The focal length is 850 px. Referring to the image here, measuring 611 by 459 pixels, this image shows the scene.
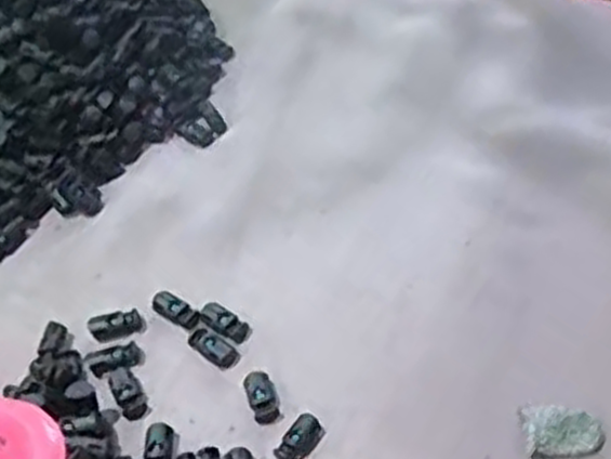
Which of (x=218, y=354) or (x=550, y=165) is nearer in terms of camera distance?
(x=218, y=354)

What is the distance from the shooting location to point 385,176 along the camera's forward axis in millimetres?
576

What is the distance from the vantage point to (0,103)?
592 millimetres

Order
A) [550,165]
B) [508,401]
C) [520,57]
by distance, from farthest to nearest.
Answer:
[520,57] → [550,165] → [508,401]

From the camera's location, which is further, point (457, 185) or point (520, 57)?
point (520, 57)

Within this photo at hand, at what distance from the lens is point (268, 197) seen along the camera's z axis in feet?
1.857

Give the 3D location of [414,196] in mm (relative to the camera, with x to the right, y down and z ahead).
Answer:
(73, -21, 559)

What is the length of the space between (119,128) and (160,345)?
0.177 metres

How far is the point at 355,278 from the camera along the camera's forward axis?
515 millimetres

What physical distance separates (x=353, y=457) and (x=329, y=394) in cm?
4.1

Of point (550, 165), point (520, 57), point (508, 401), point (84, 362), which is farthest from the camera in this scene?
point (520, 57)

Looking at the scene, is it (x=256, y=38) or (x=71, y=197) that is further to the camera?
(x=256, y=38)

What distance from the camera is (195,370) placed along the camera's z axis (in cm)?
47.5

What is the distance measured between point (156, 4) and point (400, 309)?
0.326m

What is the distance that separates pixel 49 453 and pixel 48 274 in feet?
0.664

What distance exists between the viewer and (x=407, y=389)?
45.3 centimetres

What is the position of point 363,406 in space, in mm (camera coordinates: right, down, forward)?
(31, 95, 447)

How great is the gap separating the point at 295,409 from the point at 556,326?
0.508 feet

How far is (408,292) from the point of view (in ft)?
1.647

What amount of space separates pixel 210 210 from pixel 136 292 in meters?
0.074

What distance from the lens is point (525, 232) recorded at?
1.704ft

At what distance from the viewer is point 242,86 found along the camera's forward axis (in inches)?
25.21

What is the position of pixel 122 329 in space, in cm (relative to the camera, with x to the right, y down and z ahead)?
(-10.2, 5.9, 50.1)
